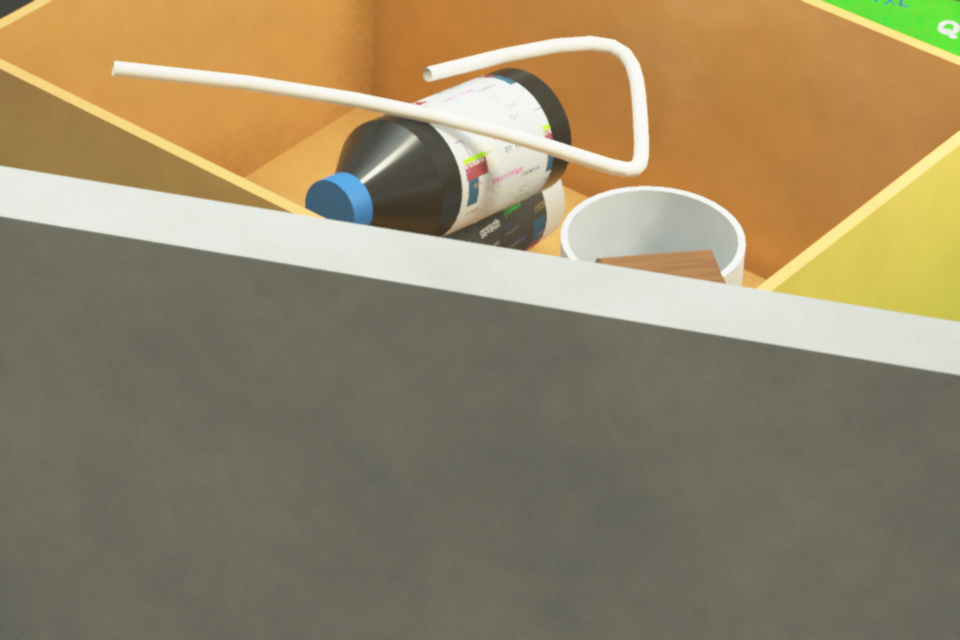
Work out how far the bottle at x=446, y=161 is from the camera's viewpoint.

1.50 m.

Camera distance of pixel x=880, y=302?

1.45 m.

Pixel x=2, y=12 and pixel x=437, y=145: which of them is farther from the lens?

Pixel x=2, y=12.

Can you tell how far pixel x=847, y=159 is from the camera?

1.58 m.

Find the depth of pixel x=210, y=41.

1.64 m.

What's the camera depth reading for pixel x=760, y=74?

1.59 m.

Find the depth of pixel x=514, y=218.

1.61 m.

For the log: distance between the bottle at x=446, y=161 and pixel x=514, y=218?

0.12 m.

